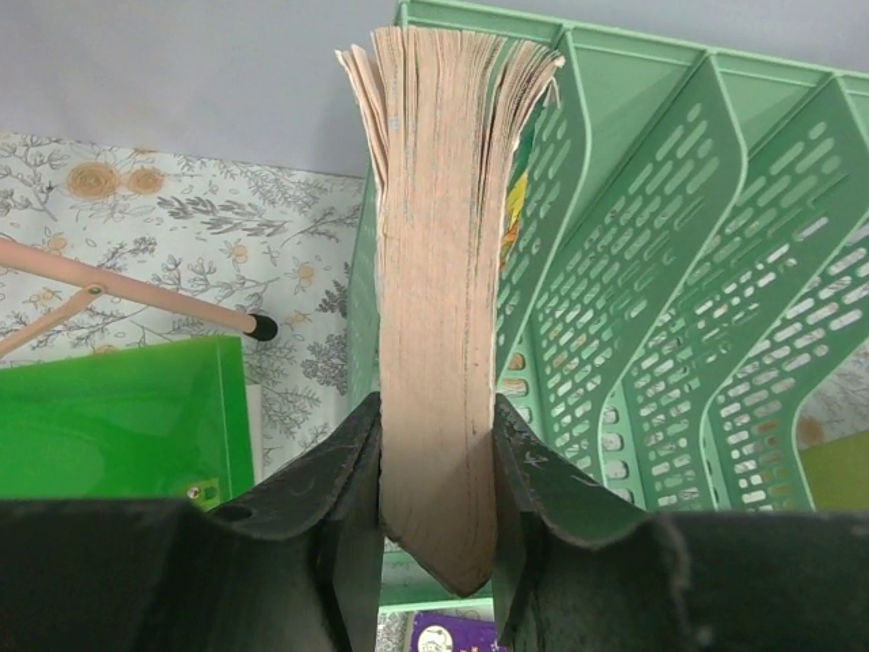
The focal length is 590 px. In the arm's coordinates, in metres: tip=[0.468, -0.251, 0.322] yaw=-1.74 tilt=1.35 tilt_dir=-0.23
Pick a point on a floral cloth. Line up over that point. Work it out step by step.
Floral cloth: pixel (232, 231)
Spot straight below the gripper: (436, 405)
Offset right in the picture ≈ -0.109 m
Offset up in the picture ≈ 0.252 m
Picture right, in the arm's axes = (cos(yaw), sin(yaw)) = (cos(-1.74), sin(-1.74)) = (-0.168, -0.986)
Picture up, in the arm's axes = (-sin(yaw), cos(yaw)) = (0.986, -0.168)
Move = offset right * picture right + offset up * picture up = -0.109 * (-0.168, -0.986) + 0.252 * (0.986, -0.168) = (0.267, 0.065) m
Target = tip + move = (0.468, -0.251) + (0.267, 0.065) = (0.735, -0.186) m
Distance to move = sqrt(0.267^2 + 0.065^2) = 0.275 m
Lined up before the move (within 0.02 m)? 0.275 >= 0.02, so no
